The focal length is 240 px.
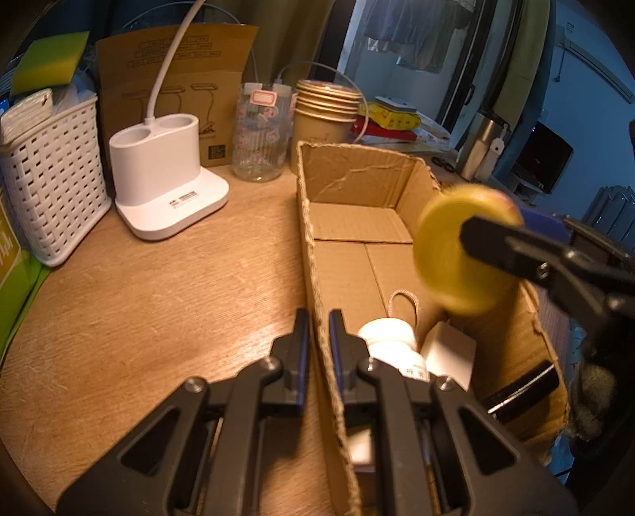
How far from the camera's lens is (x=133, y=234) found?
0.542 ft

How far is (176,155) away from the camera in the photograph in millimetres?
179

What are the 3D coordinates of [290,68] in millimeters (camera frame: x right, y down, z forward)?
(-44, -328, 329)

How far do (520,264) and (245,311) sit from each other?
14.8cm

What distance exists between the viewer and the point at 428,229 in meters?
0.106

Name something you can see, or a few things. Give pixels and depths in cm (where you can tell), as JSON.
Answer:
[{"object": "white bottle", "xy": [391, 341], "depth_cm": 11.4}, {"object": "glass jar", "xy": [260, 139]}, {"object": "open cardboard box", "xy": [357, 222], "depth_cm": 23.0}, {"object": "white basket", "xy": [52, 179]}, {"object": "white block", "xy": [449, 353], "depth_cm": 12.2}]

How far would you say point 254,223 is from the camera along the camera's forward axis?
20.7cm

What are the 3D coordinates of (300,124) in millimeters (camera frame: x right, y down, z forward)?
(-17, -141, 234)

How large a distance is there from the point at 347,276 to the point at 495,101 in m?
1.277

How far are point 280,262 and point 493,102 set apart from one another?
1306mm

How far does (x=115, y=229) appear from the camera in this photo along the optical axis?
0.163 m

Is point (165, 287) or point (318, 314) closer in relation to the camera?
point (318, 314)

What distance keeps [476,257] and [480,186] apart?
0.489 metres

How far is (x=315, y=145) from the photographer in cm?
19.9

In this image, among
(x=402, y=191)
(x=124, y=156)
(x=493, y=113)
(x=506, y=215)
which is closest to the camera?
(x=506, y=215)

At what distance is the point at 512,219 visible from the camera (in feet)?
0.242

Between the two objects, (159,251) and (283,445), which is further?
(159,251)

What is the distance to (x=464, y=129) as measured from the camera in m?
0.984
